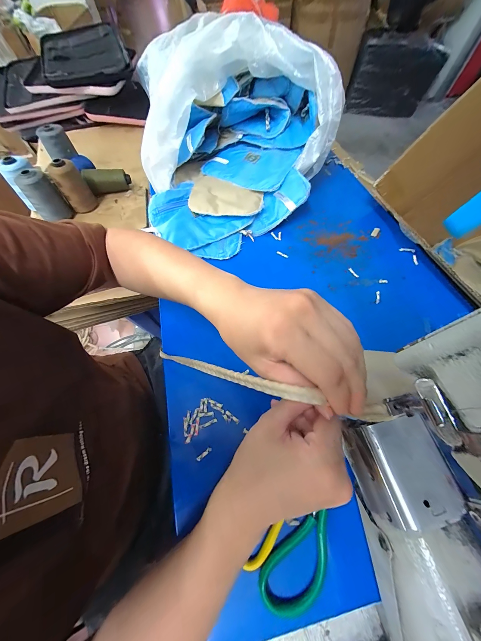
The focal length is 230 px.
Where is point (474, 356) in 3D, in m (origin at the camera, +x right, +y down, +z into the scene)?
(0.092, 0.014, 0.090)

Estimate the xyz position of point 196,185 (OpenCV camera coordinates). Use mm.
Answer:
(-104, -327, 538)

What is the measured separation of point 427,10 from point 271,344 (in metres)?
2.811

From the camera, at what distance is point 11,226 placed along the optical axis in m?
0.216

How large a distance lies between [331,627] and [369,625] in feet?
0.141

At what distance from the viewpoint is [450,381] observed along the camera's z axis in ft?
0.333

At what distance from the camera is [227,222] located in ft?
1.643

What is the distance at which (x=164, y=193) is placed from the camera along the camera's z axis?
496mm

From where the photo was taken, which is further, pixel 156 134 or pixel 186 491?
pixel 156 134

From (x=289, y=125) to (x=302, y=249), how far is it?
317 millimetres

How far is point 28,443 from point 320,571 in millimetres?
330

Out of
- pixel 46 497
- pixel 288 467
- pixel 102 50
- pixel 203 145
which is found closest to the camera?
pixel 288 467

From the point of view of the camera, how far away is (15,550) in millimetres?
187

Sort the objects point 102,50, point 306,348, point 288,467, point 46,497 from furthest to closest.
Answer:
point 102,50, point 46,497, point 288,467, point 306,348

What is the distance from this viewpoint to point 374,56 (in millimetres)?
1657

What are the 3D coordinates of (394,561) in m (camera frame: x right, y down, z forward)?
(0.112, 0.175, 0.169)

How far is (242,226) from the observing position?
1.648 feet

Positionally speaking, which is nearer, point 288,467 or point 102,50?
point 288,467

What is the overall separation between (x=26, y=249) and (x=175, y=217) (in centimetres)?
32.6

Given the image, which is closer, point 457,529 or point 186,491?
point 457,529

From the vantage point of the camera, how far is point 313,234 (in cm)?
51.2

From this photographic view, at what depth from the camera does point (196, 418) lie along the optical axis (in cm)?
33.9

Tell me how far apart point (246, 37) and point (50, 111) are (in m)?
0.775
